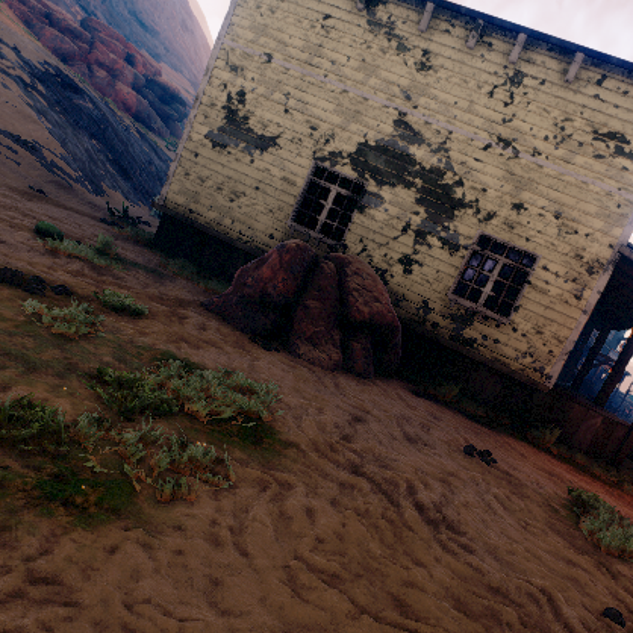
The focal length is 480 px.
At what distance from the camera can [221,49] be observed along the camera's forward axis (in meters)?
12.3

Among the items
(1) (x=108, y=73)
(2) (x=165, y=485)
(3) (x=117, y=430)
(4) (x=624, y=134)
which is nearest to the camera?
(2) (x=165, y=485)

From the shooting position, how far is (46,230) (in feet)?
27.5

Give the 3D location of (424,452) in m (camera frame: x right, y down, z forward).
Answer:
(1.22, 1.52, 5.18)

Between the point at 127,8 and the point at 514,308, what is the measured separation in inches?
2831

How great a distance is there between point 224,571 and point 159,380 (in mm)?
2133

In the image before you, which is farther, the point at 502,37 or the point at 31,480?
the point at 502,37

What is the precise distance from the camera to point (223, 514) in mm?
2634

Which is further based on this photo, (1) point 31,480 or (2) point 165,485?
(2) point 165,485

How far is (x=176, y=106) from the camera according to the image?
138 ft

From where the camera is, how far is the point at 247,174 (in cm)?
1192

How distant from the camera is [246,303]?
776 cm

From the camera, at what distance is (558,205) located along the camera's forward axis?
9.45 meters

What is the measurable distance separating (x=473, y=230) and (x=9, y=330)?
27.6 ft

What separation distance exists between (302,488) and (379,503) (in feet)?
2.16

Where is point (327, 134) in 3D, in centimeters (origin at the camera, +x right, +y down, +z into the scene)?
(34, -396, 1125)

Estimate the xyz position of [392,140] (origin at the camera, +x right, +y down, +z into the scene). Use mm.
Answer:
(1716, -3734, 10734)

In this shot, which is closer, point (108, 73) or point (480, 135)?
point (480, 135)

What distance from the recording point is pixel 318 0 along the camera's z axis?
11.5 metres

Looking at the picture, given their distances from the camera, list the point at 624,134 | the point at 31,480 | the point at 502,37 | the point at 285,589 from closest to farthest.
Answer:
the point at 285,589 < the point at 31,480 < the point at 624,134 < the point at 502,37

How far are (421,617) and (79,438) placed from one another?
2103 millimetres

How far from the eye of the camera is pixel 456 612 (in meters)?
2.46

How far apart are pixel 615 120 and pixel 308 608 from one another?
413 inches
